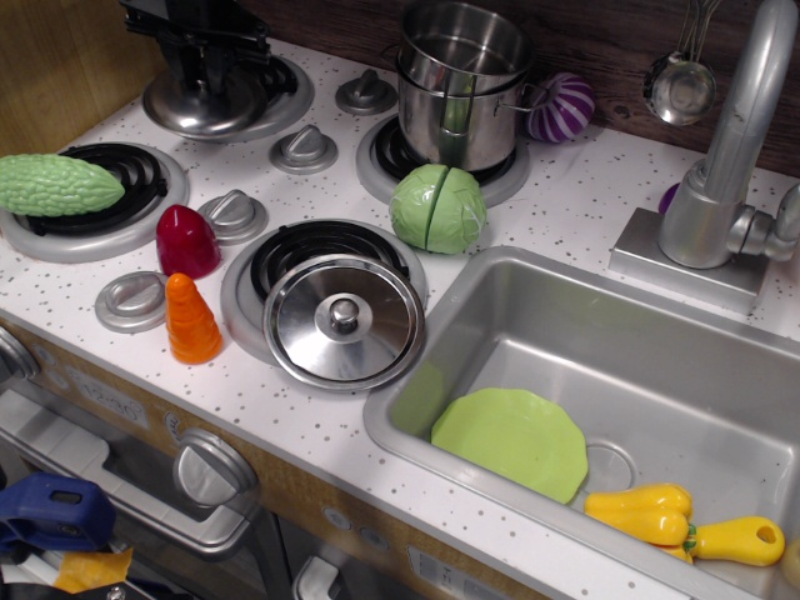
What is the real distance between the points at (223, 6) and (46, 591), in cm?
39.2
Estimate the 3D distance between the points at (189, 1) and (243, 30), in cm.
3.9
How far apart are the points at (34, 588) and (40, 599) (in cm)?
0.5
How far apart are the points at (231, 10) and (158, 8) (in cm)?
4.8
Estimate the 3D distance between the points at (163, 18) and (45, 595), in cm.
38.1
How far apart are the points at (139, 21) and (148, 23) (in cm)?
0.6
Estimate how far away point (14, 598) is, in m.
0.260
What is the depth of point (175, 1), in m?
0.488
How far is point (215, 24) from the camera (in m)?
0.508
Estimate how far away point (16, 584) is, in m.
0.263
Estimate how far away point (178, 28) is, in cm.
52.5
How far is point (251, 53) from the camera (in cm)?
52.6
